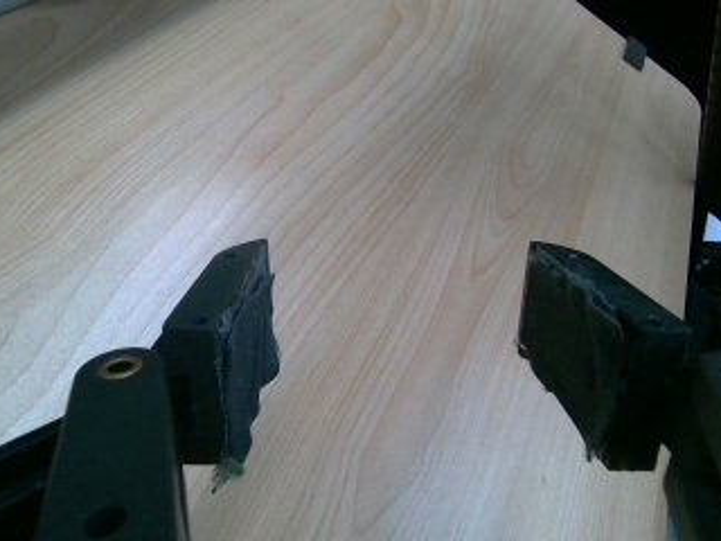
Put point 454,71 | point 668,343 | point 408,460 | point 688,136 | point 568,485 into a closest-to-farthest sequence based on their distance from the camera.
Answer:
point 668,343
point 408,460
point 568,485
point 454,71
point 688,136

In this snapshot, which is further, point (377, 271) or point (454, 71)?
point (454, 71)

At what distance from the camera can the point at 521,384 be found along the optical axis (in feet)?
0.724

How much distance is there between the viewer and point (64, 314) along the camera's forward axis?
0.159m

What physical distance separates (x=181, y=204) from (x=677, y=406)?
177mm

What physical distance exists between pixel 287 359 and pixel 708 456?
0.456 feet

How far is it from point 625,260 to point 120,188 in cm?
27.5

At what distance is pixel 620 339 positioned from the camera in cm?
7.5

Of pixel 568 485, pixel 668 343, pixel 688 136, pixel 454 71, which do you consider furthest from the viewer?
pixel 688 136

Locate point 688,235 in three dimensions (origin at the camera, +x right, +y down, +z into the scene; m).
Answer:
(0.224, -0.024, 0.337)

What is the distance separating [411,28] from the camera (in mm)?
319

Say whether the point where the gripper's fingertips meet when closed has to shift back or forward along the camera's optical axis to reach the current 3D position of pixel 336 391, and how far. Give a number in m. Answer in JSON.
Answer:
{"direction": "forward", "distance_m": 0.073}

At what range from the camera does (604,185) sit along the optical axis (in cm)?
32.3

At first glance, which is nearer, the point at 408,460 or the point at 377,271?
the point at 408,460

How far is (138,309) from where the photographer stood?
0.555 feet

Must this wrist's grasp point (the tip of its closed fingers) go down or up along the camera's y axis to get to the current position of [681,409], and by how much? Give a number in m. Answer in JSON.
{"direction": "down", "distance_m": 0.018}

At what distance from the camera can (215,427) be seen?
0.246 ft

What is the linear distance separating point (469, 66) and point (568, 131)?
8.2cm

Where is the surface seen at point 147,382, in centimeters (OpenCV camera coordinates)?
(-2.9, 1.5, 6.6)

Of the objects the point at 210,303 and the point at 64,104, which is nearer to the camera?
the point at 210,303

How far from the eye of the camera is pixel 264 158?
222mm

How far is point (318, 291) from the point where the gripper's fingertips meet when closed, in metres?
0.093

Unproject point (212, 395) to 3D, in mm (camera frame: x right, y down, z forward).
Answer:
(-22, 19, 74)

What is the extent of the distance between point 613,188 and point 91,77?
12.19 inches

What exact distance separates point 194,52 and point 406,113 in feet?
0.380

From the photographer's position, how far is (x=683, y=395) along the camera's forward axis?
0.233 ft

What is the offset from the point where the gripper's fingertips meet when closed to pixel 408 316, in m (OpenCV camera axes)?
(0.014, 0.018, 0.102)
